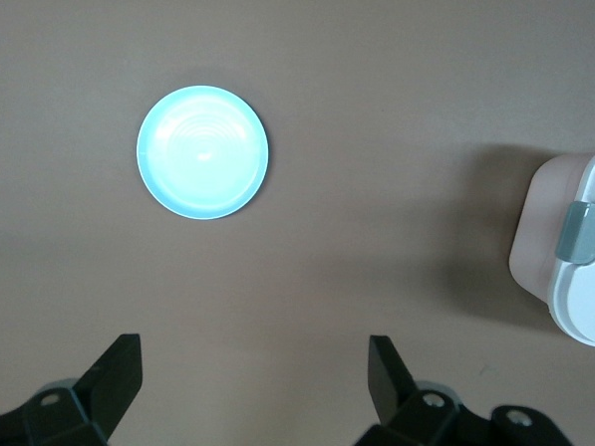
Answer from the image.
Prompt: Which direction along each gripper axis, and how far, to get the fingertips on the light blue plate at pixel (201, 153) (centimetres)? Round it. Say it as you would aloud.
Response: ten centimetres to the left, eleven centimetres up, forty centimetres forward

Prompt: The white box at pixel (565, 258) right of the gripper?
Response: yes

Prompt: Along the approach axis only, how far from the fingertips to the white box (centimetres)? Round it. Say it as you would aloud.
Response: twenty-four centimetres

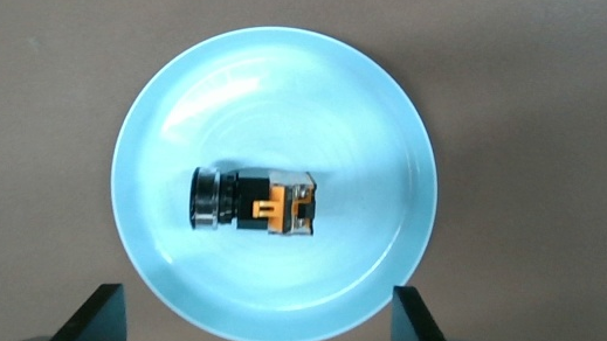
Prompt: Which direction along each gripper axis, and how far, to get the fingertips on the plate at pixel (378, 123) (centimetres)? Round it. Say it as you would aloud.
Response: six centimetres to the right, six centimetres up, ten centimetres forward

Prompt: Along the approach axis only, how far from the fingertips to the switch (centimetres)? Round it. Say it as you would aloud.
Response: eight centimetres

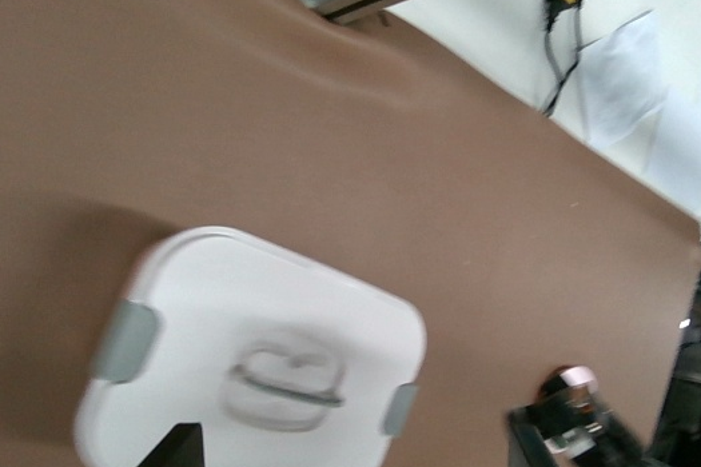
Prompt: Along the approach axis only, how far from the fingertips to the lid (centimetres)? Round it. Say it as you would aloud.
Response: thirty centimetres

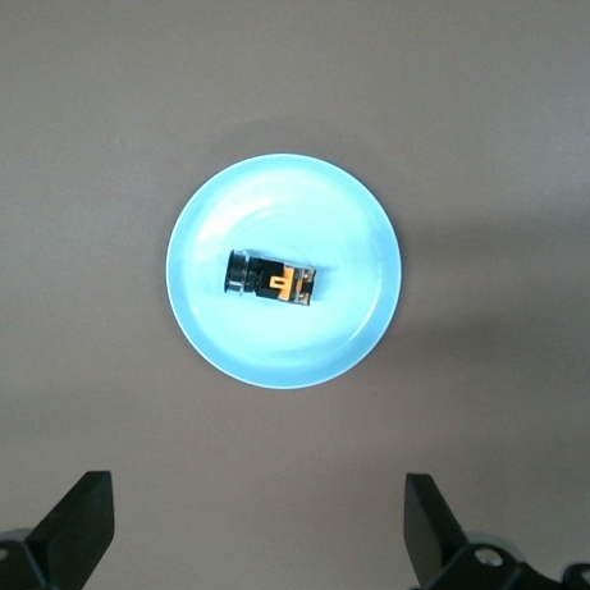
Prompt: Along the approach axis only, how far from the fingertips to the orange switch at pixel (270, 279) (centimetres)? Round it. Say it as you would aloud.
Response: twenty-two centimetres

